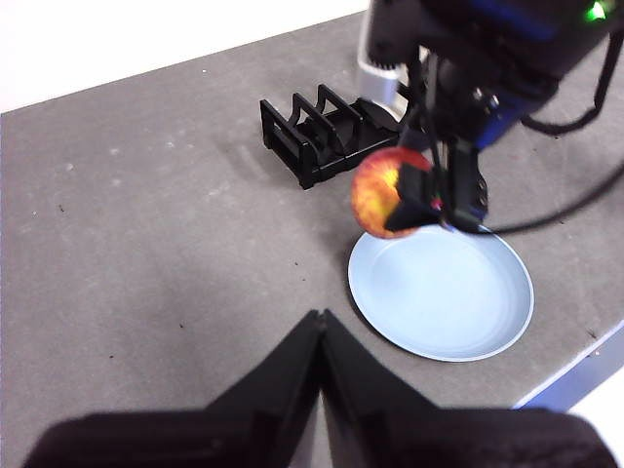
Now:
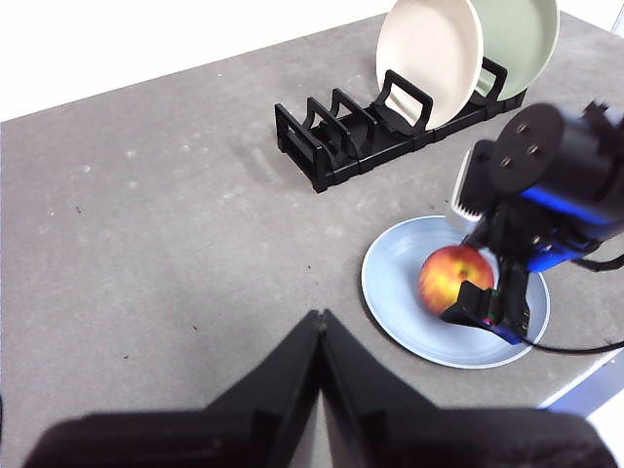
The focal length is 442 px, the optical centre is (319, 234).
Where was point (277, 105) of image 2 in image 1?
[262, 101]
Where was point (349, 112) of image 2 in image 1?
[335, 108]
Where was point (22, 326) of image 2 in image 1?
[5, 326]
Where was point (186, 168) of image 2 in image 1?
[171, 165]
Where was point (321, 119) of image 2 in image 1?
[307, 115]
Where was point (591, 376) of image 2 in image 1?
[574, 368]
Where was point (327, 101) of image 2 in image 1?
[312, 97]
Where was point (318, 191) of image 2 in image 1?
[304, 187]
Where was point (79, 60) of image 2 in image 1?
[60, 57]
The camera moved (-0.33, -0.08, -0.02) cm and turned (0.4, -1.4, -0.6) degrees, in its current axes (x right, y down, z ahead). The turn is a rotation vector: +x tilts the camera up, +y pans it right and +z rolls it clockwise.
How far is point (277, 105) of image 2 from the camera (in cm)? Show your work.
Same point in image 1: (262, 101)
Lens distortion: small
Without the rotation = (262, 101) rotated by (-0.4, 1.4, 0.6) degrees = (274, 104)
Disparity in x = 274 - 277 = -3 px, too small to triangulate
Depth by eye ~ 62.2 cm
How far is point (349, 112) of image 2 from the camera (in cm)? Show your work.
Same point in image 1: (335, 108)
Lens distortion: small
Without the rotation = (335, 108) rotated by (-0.4, 1.4, 0.6) degrees = (347, 111)
Disparity in x = 347 - 349 = -2 px, too small to triangulate
Depth by eye ~ 71.4 cm
